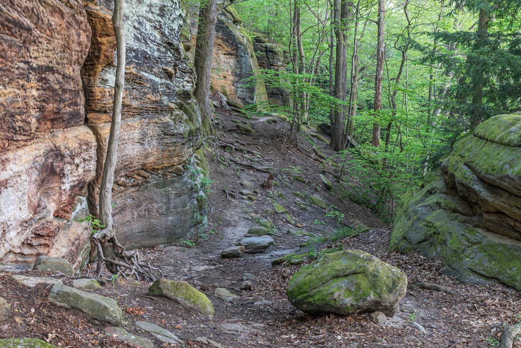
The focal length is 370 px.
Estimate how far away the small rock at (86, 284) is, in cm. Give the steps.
Opposite edges: (72, 284), (100, 285)
Actual size ≈ 35.5 cm
Apparent size = √((100 − 72)² + (285 − 284)²) = 28 px
Distance from the camera = focal length × actual size / apparent size = 370 × 35.5 / 28 = 469.1 cm
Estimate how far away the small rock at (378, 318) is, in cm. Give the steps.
Opposite edges: (370, 317), (386, 317)
Actual size ≈ 21.5 cm
Apparent size = 386 − 370 = 16 px
Distance from the camera = focal length × actual size / apparent size = 370 × 21.5 / 16 = 497.2 cm
